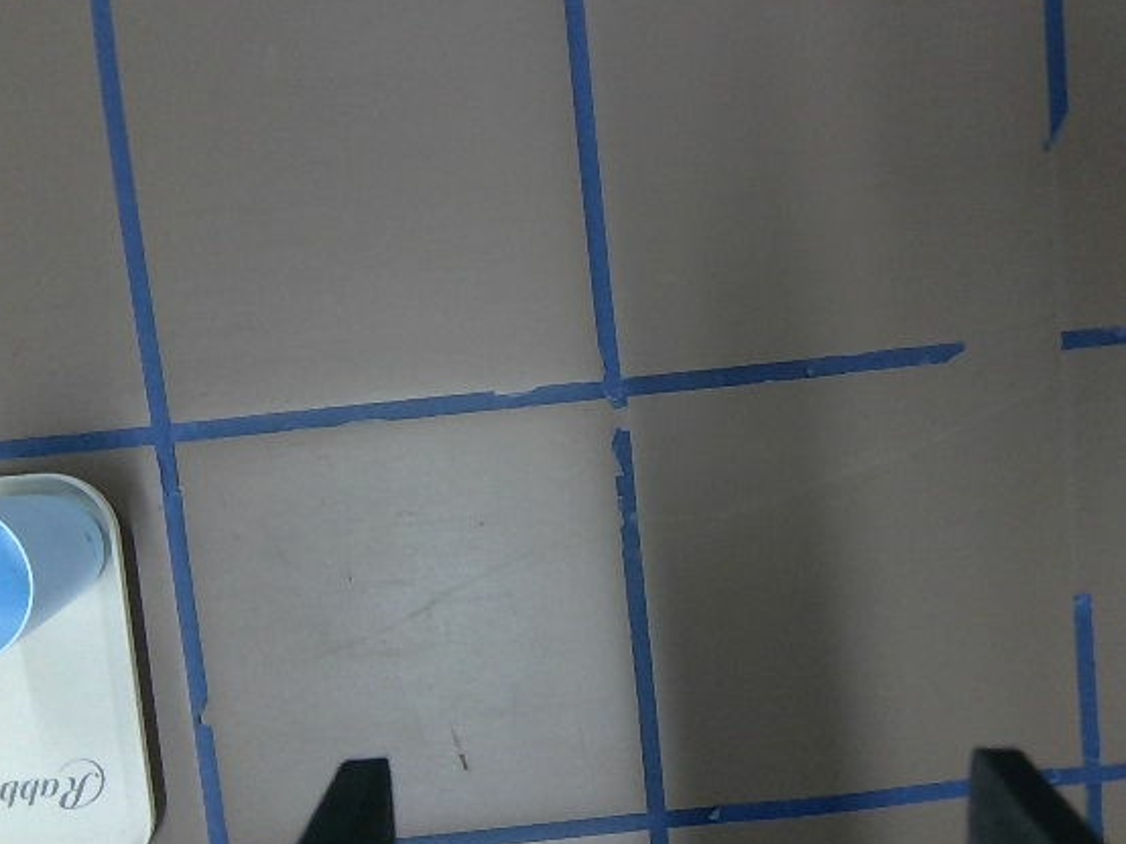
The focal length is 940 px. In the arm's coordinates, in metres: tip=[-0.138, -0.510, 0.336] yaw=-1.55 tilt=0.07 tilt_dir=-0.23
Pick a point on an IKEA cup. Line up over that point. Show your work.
IKEA cup: pixel (25, 554)
Where the gripper would land: (621, 512)
Error right in the image: about -0.268 m
Error up in the image: about -0.001 m
Image right, in the arm's axes = (cos(yaw), sin(yaw)) = (cos(-1.55), sin(-1.55)) = (0.021, -1.000)
Image up, in the arm's axes = (-sin(yaw), cos(yaw)) = (1.000, 0.021)
Move = error right * image right + error up * image up = -0.268 * (0.021, -1.000) + (-0.001) * (1.000, 0.021) = (-0.007, 0.268) m
Target = tip + move = (-0.138, -0.510) + (-0.007, 0.268) = (-0.145, -0.242) m
Distance to move = sqrt((-0.007)^2 + 0.268^2) = 0.268 m
Lined up before the move (within 0.02 m)? 0.268 >= 0.02, so no
